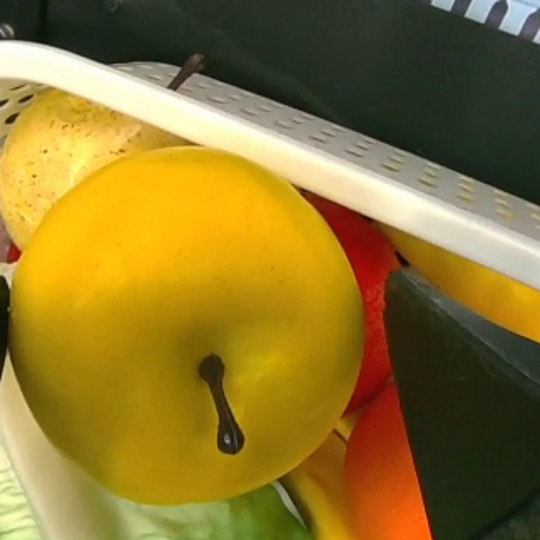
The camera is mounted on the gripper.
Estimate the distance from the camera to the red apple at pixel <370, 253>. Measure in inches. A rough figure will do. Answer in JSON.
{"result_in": 8}

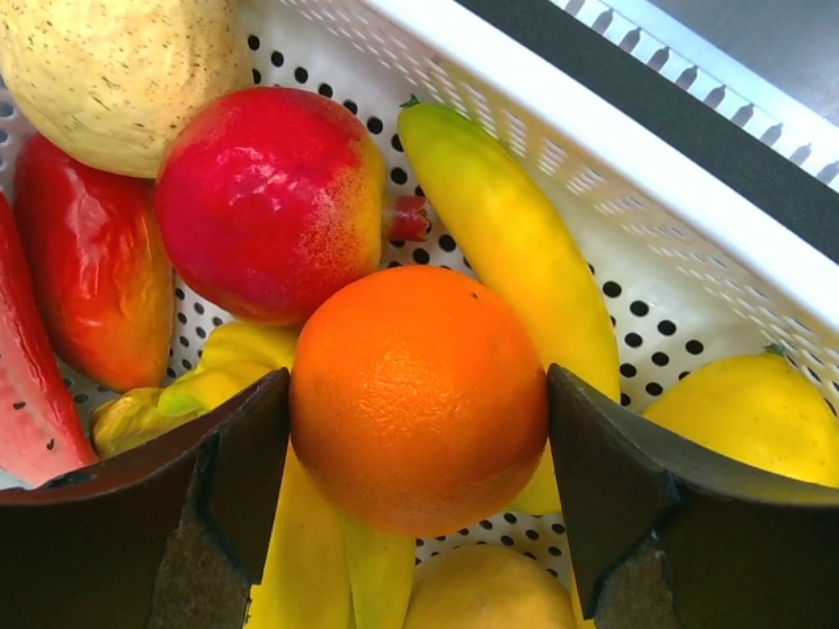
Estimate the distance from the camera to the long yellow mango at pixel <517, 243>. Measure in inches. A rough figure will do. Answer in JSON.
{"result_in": 6}

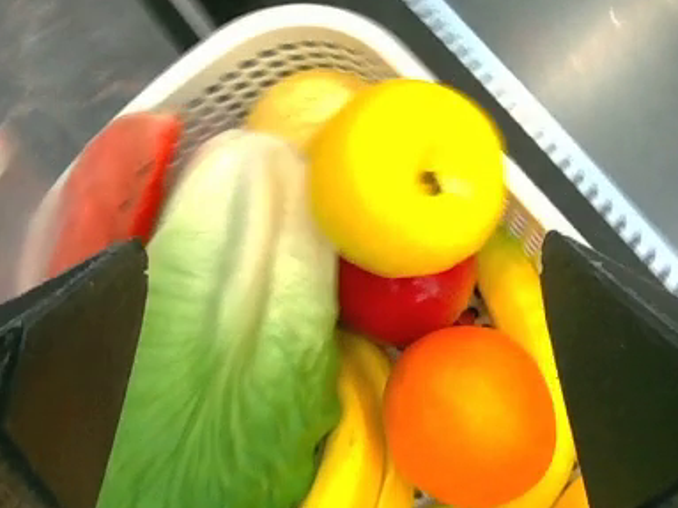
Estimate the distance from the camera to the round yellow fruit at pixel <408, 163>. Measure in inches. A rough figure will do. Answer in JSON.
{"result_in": 10}

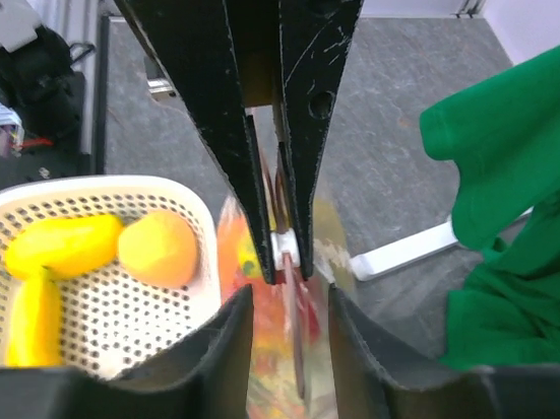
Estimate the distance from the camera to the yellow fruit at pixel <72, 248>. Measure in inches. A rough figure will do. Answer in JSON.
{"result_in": 16}

